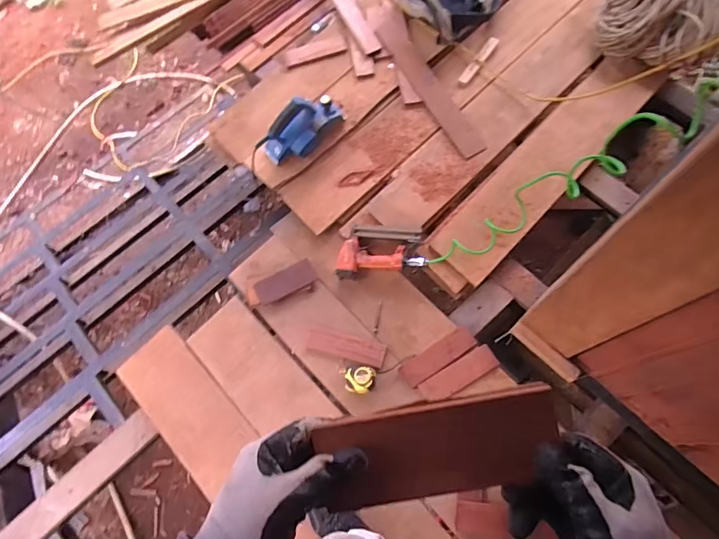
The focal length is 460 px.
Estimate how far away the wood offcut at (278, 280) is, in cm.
135.1
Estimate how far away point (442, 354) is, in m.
1.259
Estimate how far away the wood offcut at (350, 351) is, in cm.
128.8
